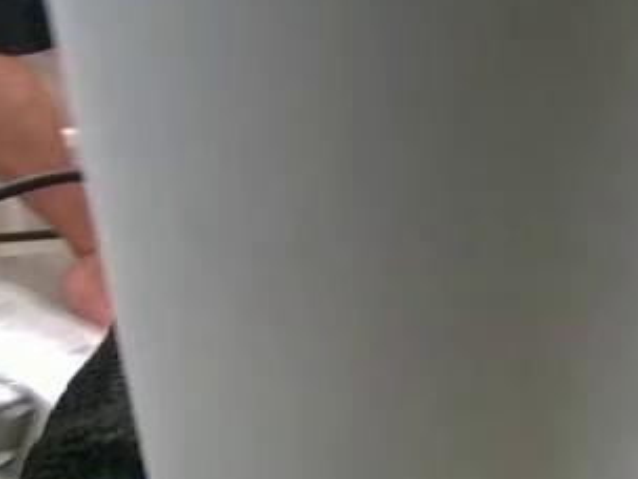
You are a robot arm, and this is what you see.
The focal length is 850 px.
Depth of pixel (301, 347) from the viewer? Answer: about 5.2 cm
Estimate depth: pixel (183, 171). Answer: about 5.0 cm
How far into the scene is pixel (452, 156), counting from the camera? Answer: about 4.3 cm
